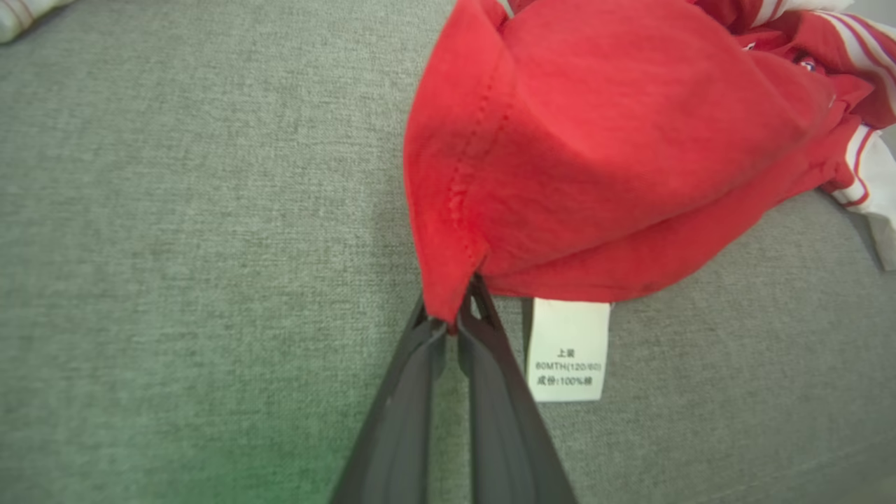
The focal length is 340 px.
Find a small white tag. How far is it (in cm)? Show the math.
Location: (570, 324)
Edge pixels: (563, 401), (571, 302)
Size in the image = √((571 − 563)² + (401 − 302)²) = 99 px
True size ≈ 3.0 cm
Distance = focal length × true size / size in the image = 340 × 3.0 / 99 = 10.3 cm
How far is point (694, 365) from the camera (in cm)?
11.6
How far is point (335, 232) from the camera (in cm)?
10.2
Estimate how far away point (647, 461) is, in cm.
10.2
